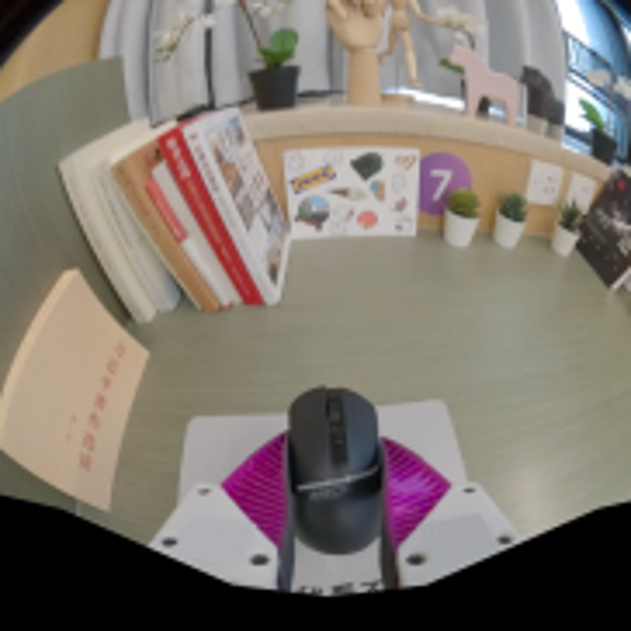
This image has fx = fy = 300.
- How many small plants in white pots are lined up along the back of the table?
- There are three small plants in white pots.
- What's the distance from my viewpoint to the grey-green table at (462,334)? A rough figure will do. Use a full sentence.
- The grey-green table at (462,334) sits 0.33 m from the camera.
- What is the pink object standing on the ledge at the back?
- It is a pink horse figurine.
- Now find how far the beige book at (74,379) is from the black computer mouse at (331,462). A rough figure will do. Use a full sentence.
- Between the black computer mouse at (331,462) and the beige book at (74,379), the distance is 0.26 m.
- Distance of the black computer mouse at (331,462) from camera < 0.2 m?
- yes
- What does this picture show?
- A gripper with magenta fingers holds a black computer mouse over a grey-green desk with books, small potted plants and a sheet of stickers, below a ledge with figurines.
